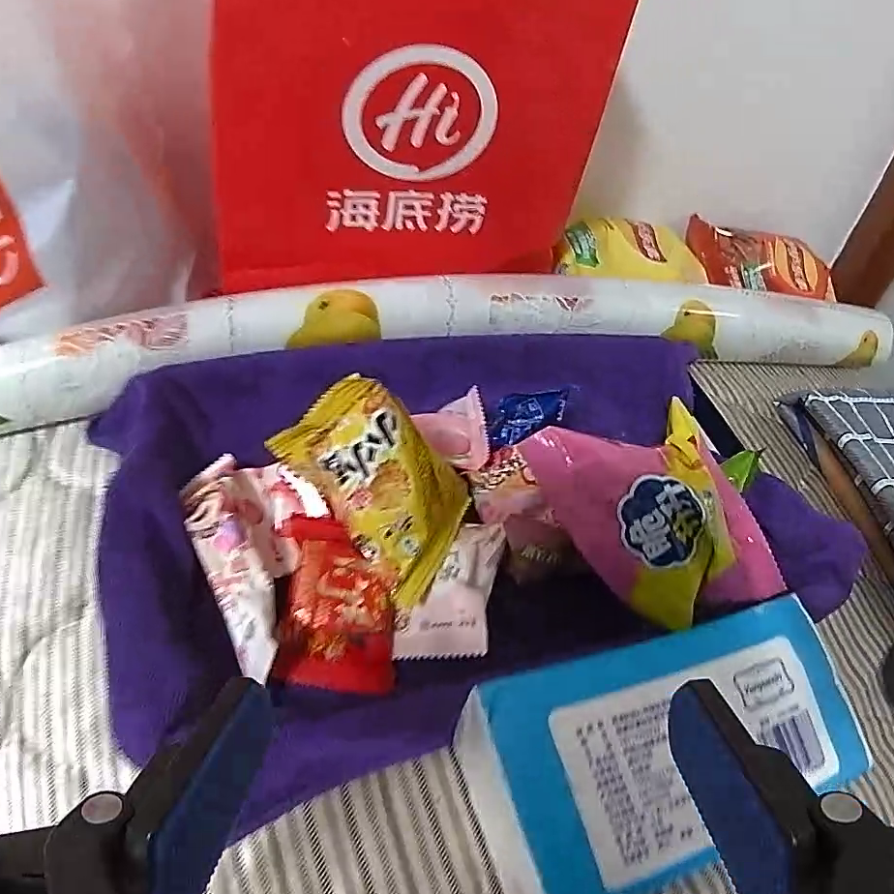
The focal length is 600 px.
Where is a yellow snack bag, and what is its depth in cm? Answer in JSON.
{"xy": [354, 443], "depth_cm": 21.0}
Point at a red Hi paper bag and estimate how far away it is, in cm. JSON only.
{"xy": [413, 80], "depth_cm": 24.6}
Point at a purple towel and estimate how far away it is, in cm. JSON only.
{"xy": [171, 421], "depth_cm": 26.9}
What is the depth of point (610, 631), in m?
0.261
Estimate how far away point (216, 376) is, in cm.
29.0
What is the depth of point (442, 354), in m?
0.333
